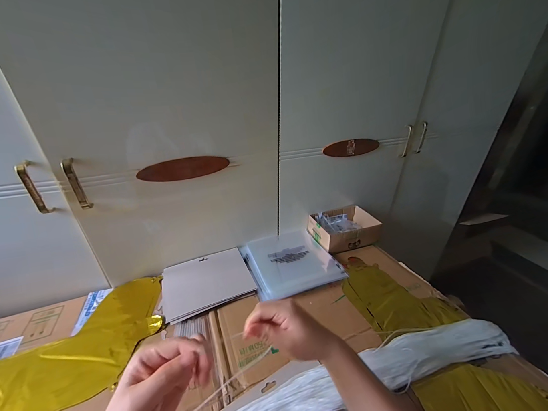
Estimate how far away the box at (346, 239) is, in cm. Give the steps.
Endpoints: (312, 237), (380, 221)
Physical size ~ 22.2 cm
Size in the image = sqrt((380 - 312)**2 + (237 - 221)**2) = 70 px
Focal length ~ 230 px
Distance = focal length * physical size / size in the image = 230 * 22.2 / 70 = 72.9 cm
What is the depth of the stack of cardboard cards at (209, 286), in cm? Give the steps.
Endpoints: (160, 301), (246, 266)
Physical size ~ 23.0 cm
Size in the image = sqrt((246 - 160)**2 + (301 - 266)**2) = 93 px
Distance = focal length * physical size / size in the image = 230 * 23.0 / 93 = 56.9 cm
